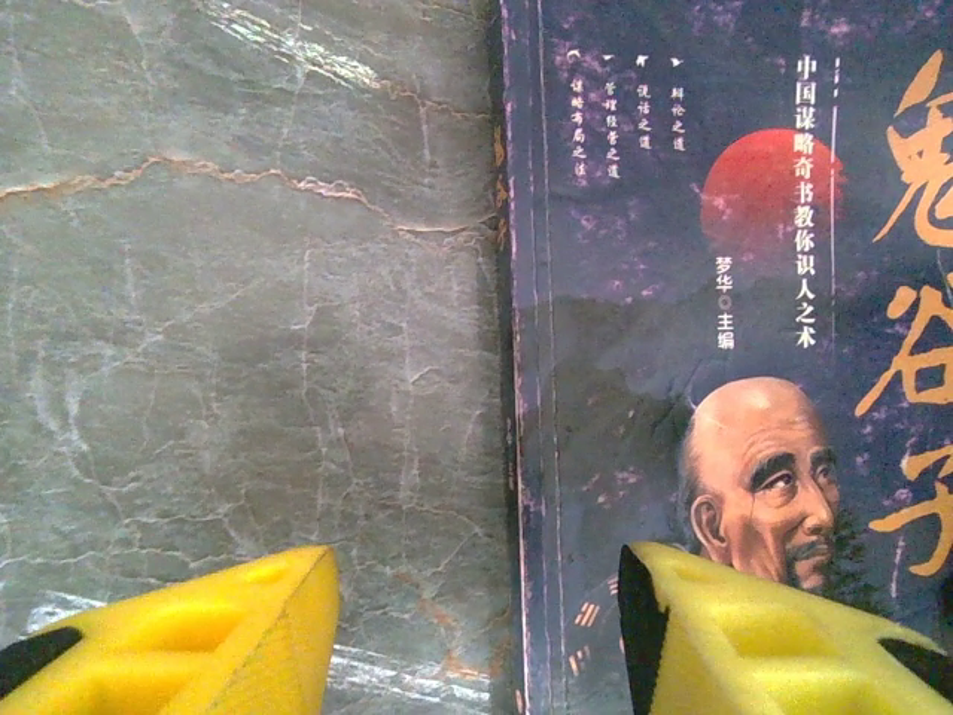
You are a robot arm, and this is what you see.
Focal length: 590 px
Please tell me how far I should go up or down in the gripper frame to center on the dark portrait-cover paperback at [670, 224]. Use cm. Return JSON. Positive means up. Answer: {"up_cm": 4.2}
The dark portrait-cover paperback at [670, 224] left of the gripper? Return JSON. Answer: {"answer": false}
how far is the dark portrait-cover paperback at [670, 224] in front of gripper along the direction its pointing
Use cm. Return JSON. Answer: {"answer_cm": 6.5}
